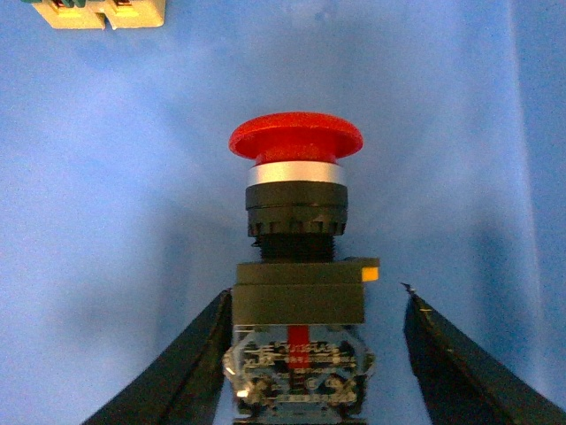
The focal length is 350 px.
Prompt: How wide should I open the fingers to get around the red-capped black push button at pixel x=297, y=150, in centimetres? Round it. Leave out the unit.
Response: 1

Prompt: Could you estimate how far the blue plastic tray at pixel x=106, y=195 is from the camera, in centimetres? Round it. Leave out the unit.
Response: 13

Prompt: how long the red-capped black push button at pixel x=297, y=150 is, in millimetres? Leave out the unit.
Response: 33

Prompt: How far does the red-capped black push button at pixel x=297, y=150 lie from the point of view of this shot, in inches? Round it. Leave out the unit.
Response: 3

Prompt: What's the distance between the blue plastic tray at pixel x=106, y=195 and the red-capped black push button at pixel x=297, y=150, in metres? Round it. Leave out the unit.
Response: 0.08

